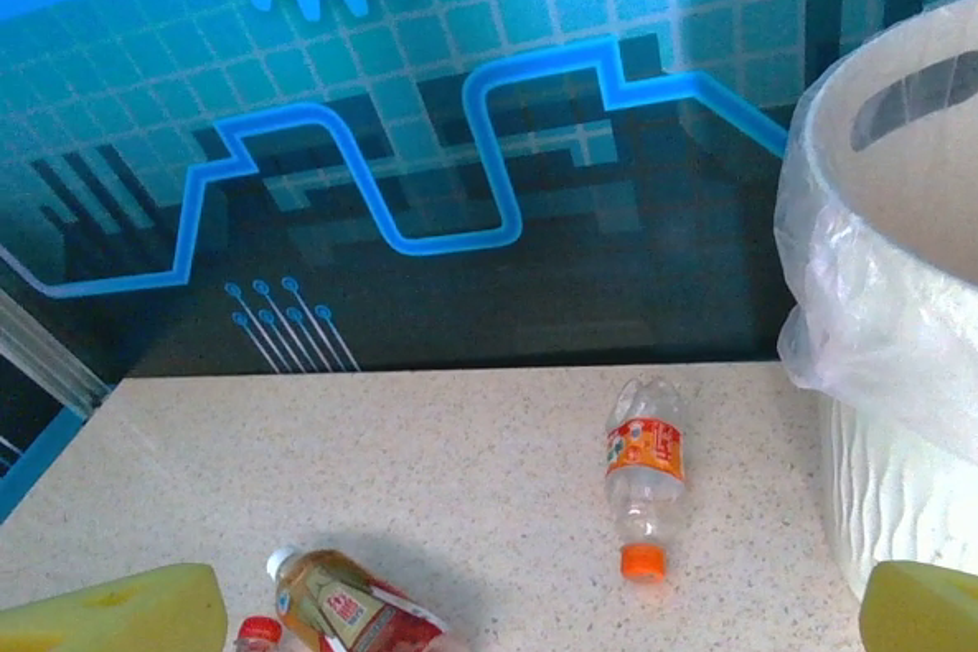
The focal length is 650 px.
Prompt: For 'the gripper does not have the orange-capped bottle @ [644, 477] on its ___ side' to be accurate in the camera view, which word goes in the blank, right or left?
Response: Left.

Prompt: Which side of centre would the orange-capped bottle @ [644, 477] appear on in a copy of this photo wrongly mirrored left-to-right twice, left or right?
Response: Right.

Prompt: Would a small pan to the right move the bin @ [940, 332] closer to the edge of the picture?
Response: No.

